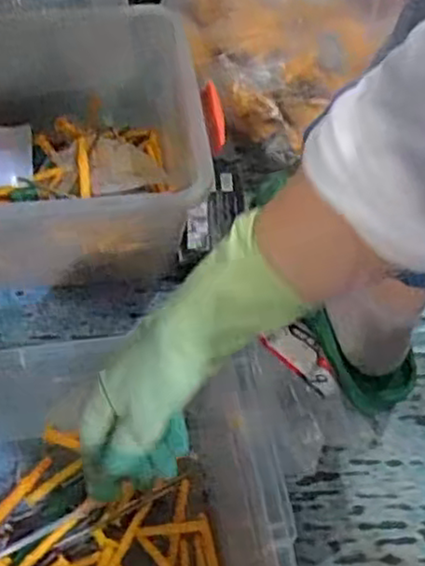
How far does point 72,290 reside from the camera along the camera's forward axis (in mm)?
692

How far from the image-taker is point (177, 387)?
0.412 m

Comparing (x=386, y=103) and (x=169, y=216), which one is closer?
(x=386, y=103)

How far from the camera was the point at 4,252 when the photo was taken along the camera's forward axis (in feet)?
2.024

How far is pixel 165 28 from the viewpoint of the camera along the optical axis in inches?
27.93

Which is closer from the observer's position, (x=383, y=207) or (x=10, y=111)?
(x=383, y=207)

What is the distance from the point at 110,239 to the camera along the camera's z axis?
0.624 meters

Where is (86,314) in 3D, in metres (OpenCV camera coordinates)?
(-0.125, 0.031, 0.682)

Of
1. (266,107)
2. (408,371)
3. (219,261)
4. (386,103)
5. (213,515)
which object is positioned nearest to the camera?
(386,103)

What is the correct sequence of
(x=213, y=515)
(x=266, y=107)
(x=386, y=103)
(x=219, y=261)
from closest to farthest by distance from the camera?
(x=386, y=103) < (x=219, y=261) < (x=213, y=515) < (x=266, y=107)

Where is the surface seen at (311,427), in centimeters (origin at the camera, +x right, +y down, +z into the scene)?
(7.9, 11.6, 57.2)

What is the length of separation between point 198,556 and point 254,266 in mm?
315

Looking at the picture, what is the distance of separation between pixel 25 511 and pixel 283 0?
0.612 m

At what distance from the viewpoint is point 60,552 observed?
0.562m

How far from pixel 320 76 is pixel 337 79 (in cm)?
2.0

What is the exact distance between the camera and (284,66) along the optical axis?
762mm

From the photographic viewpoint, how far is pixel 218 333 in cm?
39.1

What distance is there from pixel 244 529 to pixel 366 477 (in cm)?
12.6

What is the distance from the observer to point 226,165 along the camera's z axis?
808 millimetres

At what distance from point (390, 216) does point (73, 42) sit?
1.605ft

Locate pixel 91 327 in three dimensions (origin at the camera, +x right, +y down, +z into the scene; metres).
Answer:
(-0.118, 0.044, 0.677)

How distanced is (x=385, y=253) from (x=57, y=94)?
1.734 feet
